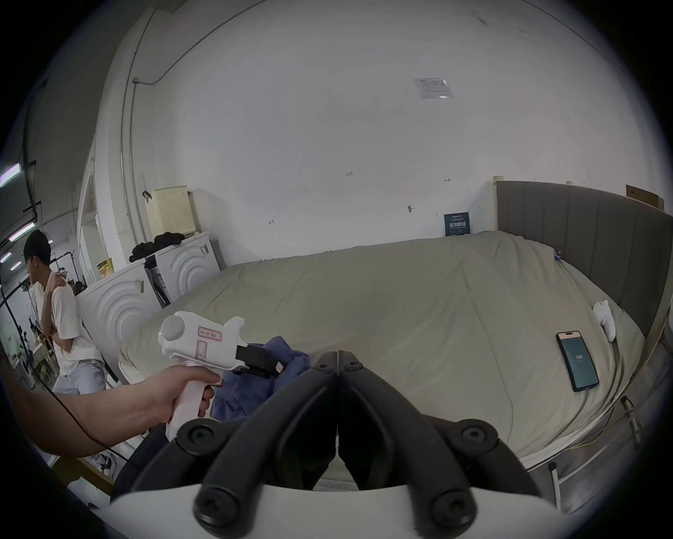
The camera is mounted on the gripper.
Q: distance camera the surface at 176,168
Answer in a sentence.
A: Looking through the camera, the surface at 176,168 is about 1.5 m away.
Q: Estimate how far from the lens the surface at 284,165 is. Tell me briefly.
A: The surface at 284,165 sits 1.3 m from the camera.
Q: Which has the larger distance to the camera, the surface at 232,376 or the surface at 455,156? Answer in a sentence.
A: For the surface at 232,376 versus the surface at 455,156, the deeper object is the surface at 455,156.
